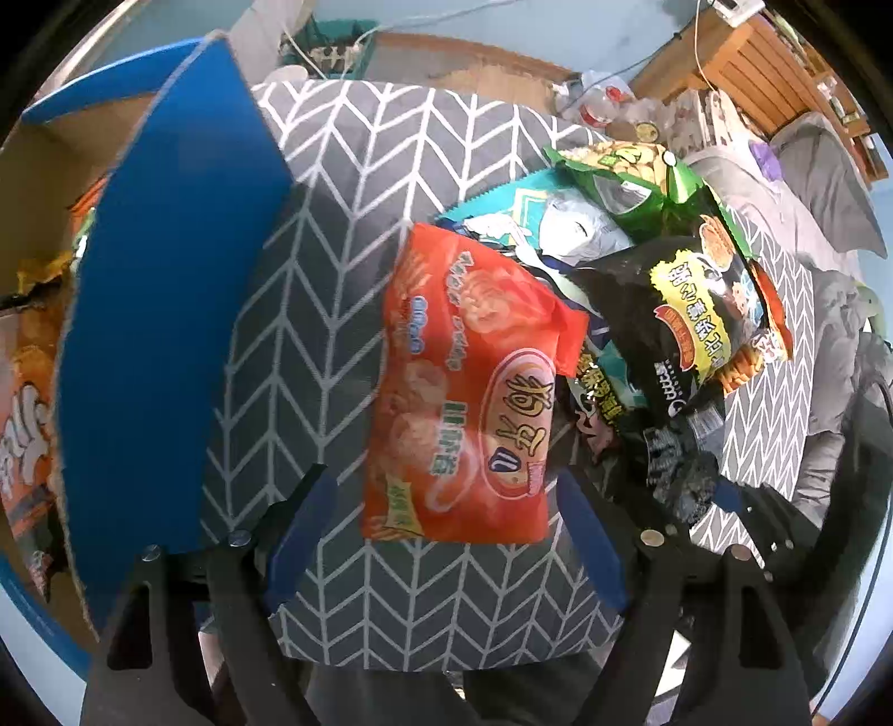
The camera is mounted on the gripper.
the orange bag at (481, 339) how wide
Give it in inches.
2.9 in

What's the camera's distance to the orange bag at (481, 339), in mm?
135 mm

